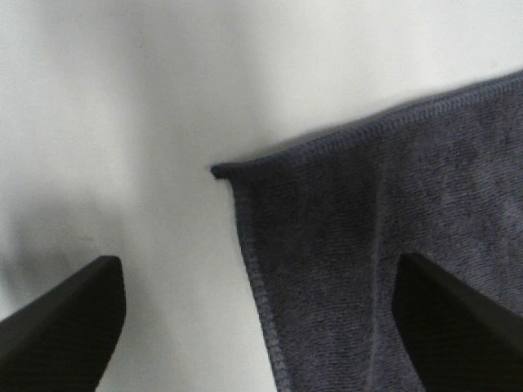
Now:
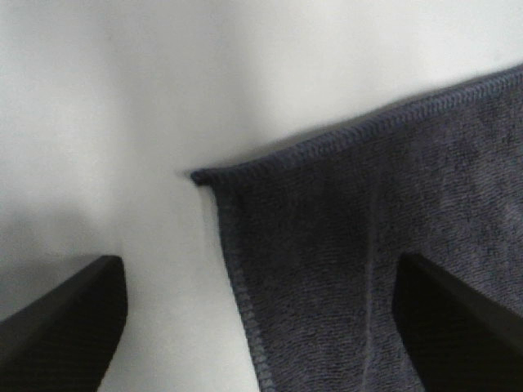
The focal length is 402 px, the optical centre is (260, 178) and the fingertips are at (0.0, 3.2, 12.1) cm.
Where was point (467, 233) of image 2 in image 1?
[468, 228]
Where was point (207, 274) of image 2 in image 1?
[224, 261]
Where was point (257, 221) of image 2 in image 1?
[271, 212]
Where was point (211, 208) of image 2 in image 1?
[228, 199]
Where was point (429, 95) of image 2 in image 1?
[430, 99]
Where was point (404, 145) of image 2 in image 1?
[407, 145]
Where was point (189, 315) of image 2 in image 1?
[206, 299]
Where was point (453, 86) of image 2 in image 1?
[452, 91]
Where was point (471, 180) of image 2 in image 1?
[470, 179]
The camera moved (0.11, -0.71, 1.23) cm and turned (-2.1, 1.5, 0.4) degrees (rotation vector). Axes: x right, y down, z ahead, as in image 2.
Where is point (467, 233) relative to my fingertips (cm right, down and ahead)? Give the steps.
Same point in image 1: (468, 228)
Lens distortion: small
Corrected for the turn = (468, 228) rotated by (2.1, -1.5, -0.4) degrees = (454, 211)
Disparity in y = 211 − 233 = -22 px
Pixels from centre = 211 − 178 = 33 px
Depth = (focal length × move down − pixels from centre × move ahead) / disparity = (402 × (-0.71) − 33 × 1.23) / (-22) = (-285.42 − 40.59) / (-22) = -326.01 / (-22) = 14.8 cm
Right of the camera = (x − centre x) × depth / focal length = (467 − 260) × 14.8 / 402 = 7.6 cm
Down from the camera = (y − centre y) × depth / focal length = (233 − 178) × 14.8 / 402 = 2.0 cm
From the fingertips = (right, down, depth) − fingertips = (7.6, 2.0, 14.8) − (0.0, 3.2, 12.1) = (7.6, -1.2, 2.7) cm
Between the fingers? no
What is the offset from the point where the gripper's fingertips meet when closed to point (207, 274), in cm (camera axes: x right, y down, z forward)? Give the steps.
Same point in image 1: (224, 261)
Lens distortion: small
Corrected for the turn = (224, 261) rotated by (2.1, -1.5, -0.4) degrees = (214, 246)
Disparity in y = 246 − 274 = -28 px
Pixels from centre = 246 − 178 = 68 px
Depth = (focal length × move down − pixels from centre × move ahead) / disparity = (402 × (-0.71) − 68 × 1.23) / (-28) = (-285.42 − 83.64) / (-28) = -369.06 / (-28) = 13.2 cm
Right of the camera = (x − centre x) × depth / focal length = (207 − 260) × 13.2 / 402 = -1.7 cm
Down from the camera = (y − centre y) × depth / focal length = (274 − 178) × 13.2 / 402 = 3.2 cm
From the fingertips = (right, down, depth) − fingertips = (-1.7, 3.2, 13.2) − (0.0, 3.2, 12.1) = (-1.7, 0.0, 1.1) cm
Between the fingers? maybe
